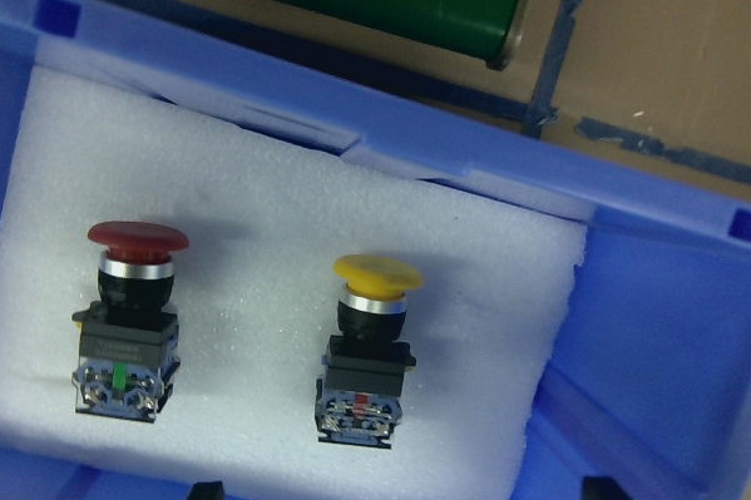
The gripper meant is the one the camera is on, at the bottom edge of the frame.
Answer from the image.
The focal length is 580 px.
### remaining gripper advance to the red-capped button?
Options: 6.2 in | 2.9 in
2.9 in

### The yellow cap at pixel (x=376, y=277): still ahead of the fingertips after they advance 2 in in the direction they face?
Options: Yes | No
Yes

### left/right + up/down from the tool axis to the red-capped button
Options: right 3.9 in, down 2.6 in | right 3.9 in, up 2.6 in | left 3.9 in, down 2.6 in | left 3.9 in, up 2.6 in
left 3.9 in, up 2.6 in

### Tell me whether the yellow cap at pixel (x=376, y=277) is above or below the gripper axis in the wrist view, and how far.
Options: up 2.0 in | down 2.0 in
up 2.0 in

